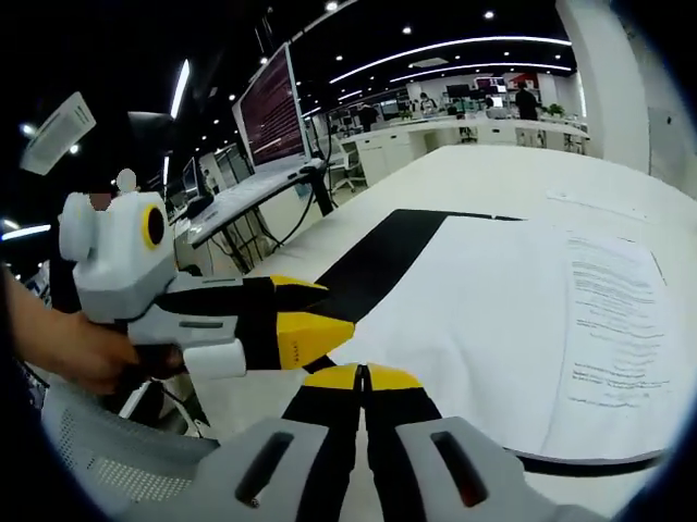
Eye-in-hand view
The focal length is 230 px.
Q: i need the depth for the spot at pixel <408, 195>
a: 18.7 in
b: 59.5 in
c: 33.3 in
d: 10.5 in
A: a
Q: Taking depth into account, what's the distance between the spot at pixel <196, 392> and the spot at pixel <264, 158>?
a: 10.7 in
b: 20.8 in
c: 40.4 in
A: b
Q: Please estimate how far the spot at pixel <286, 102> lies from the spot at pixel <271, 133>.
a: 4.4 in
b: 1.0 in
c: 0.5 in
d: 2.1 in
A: a
